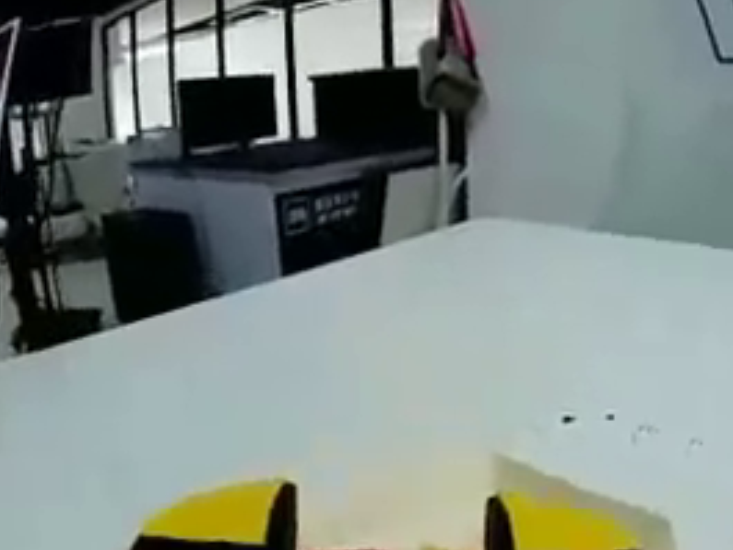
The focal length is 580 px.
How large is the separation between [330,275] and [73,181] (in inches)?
164.08

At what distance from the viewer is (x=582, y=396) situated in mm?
449

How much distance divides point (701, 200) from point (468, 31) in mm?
1850

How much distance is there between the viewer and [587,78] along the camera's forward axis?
223.3 centimetres

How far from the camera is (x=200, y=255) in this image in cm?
250.2

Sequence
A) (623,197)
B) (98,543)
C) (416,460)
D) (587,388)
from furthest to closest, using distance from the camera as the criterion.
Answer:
(623,197) > (587,388) > (416,460) > (98,543)

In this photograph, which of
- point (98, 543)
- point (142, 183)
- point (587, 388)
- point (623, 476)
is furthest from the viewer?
point (142, 183)

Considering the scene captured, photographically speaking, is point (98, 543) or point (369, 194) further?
point (369, 194)

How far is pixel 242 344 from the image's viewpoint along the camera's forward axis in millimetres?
592

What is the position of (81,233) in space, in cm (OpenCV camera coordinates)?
(-223.7, -29.2, 418.9)

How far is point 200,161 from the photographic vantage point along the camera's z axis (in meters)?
2.587

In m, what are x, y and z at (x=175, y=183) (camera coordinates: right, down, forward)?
(-0.857, -0.399, 2.497)

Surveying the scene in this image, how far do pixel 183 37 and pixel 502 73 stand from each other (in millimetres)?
3422

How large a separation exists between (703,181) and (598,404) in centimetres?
65.3

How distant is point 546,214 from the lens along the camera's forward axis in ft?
8.163

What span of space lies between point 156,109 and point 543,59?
3.873 metres

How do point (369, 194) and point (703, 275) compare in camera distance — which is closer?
point (703, 275)

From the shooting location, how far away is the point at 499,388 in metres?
0.475

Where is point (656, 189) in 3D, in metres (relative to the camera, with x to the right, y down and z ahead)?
(0.518, -0.146, 0.942)

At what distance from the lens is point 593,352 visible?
52.3cm

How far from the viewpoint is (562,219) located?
245.1cm

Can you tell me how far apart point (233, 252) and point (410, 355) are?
73.95 inches

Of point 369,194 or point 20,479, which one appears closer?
point 20,479
